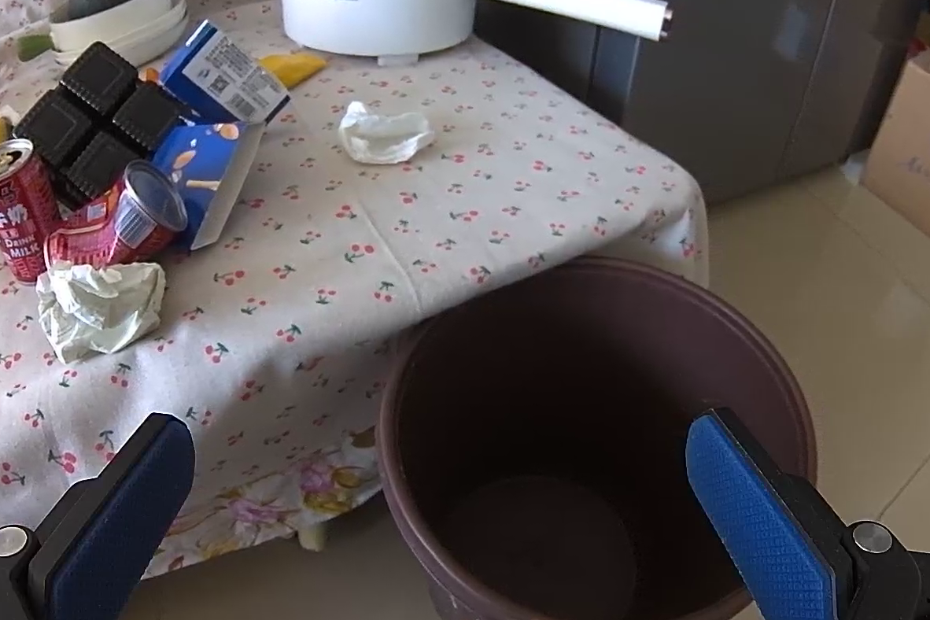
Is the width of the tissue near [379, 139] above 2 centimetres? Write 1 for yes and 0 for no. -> 1
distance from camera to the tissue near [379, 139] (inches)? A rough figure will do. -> 16
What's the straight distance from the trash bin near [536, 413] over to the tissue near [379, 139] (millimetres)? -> 263
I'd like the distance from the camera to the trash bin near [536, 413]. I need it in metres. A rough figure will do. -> 0.46
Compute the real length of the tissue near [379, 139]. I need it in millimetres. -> 67
